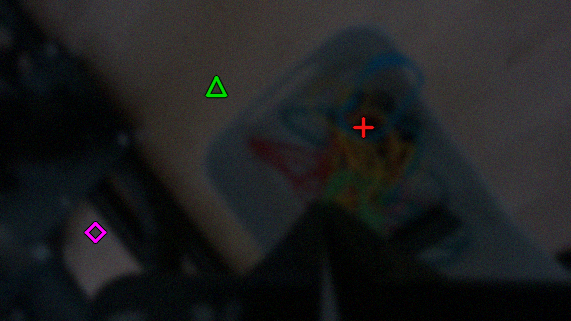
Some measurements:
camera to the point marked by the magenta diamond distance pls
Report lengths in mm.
329 mm
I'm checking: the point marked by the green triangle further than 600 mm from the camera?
nope
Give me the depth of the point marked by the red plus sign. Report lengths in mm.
211 mm
